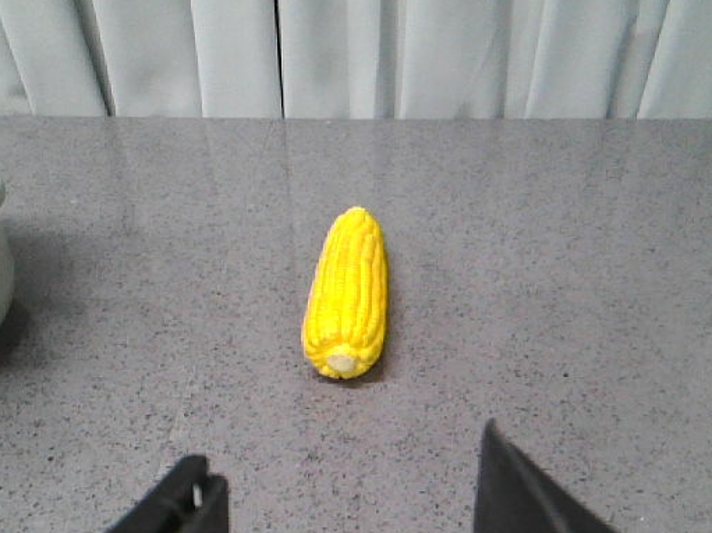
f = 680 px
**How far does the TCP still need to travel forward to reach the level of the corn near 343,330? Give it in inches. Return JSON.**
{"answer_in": 10.9}

